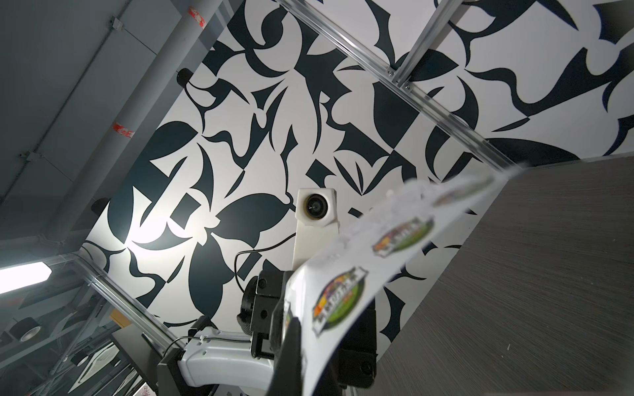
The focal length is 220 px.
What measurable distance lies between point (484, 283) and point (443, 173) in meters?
0.313

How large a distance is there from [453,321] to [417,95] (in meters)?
0.559

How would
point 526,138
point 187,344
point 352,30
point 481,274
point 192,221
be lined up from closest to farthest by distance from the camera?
point 187,344 < point 481,274 < point 526,138 < point 352,30 < point 192,221

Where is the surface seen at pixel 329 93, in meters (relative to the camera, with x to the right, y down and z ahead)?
(0.074, -0.304, 0.679)

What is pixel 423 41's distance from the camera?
1.545 feet

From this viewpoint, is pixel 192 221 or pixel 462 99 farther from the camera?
pixel 192 221

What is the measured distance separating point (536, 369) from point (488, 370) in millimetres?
69

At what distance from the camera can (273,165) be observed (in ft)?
2.253

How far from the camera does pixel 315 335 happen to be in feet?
0.233

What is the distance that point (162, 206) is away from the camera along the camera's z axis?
27.52 inches

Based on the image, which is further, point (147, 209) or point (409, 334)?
point (147, 209)

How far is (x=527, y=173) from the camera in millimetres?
556

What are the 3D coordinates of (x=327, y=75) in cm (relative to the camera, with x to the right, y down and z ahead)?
(6.6, -35.5, 67.9)

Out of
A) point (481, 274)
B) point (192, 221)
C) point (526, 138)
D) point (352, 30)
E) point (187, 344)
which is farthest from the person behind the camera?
point (192, 221)

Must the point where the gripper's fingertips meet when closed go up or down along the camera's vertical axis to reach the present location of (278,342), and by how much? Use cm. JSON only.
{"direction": "down", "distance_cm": 3.8}

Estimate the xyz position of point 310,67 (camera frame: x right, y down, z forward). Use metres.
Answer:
(0.015, -0.380, 0.680)

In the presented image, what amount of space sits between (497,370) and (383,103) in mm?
621

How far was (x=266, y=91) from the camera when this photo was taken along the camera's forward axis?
2.248ft

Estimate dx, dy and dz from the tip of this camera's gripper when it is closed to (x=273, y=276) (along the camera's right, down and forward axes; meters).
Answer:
(-0.027, 0.008, 0.089)

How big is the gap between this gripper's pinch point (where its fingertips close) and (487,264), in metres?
0.571

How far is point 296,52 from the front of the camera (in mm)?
681

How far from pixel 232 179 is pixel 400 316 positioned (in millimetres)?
651

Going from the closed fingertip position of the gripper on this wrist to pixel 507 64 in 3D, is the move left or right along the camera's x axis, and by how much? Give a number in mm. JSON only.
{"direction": "right", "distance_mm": 393}

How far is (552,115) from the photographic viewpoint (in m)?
0.447

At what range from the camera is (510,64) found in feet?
1.397

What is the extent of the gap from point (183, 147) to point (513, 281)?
87.4 centimetres

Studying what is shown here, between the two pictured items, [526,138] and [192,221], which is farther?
[192,221]
